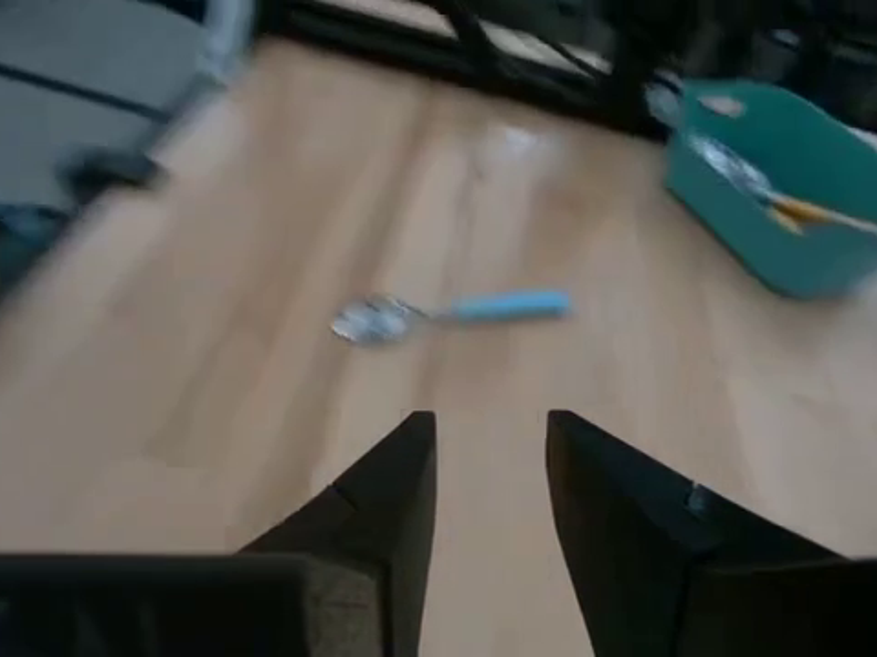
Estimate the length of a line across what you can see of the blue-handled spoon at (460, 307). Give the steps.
True size ≈ 15.4 cm
Edge pixels: (331, 326), (563, 293)
Size in pixels = √((563 - 331)² + (326 - 293)²) = 234 px
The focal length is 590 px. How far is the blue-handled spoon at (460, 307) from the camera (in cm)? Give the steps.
Distance = focal length · true size / size in pixels = 590 · 15.4 / 234 = 38.8 cm
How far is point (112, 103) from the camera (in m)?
1.767
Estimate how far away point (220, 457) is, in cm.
27.7
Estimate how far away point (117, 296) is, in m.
0.328
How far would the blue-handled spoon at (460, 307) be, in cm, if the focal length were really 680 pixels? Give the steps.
Distance = focal length · true size / size in pixels = 680 · 15.4 / 234 = 44.8 cm
